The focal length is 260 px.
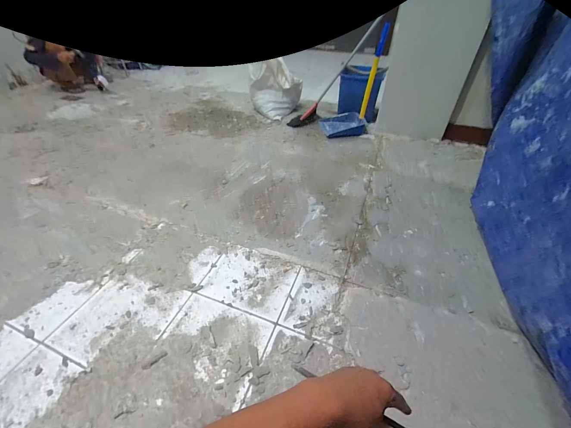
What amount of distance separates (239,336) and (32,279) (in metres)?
0.762

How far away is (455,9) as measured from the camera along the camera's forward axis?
121.7 cm

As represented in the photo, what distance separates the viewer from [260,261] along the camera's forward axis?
0.979 metres

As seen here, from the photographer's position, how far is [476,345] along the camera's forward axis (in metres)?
0.755

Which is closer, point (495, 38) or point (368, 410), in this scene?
point (368, 410)

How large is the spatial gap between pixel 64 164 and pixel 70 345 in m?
1.189

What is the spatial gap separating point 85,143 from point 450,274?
2.099m

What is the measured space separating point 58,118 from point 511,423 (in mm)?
2891

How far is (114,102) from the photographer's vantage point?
86.94 inches

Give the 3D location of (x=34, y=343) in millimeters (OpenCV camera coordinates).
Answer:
(-713, 370, 751)

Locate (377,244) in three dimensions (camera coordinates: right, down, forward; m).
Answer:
(0.363, 0.121, 1.035)

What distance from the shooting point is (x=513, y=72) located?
1.068m

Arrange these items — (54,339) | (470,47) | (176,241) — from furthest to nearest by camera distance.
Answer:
(470,47) > (176,241) > (54,339)

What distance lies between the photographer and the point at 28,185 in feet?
4.332

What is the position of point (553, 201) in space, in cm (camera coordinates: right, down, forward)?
(83.0, -3.8, 81.5)

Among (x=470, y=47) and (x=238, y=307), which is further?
(x=470, y=47)

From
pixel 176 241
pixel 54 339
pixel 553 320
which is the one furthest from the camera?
pixel 176 241

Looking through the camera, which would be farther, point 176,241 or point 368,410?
point 176,241

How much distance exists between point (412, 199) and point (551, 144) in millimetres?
494

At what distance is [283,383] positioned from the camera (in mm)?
678

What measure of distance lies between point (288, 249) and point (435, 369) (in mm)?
573

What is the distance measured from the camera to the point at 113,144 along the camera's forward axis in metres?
1.676

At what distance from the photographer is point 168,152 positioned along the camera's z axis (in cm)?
158.8
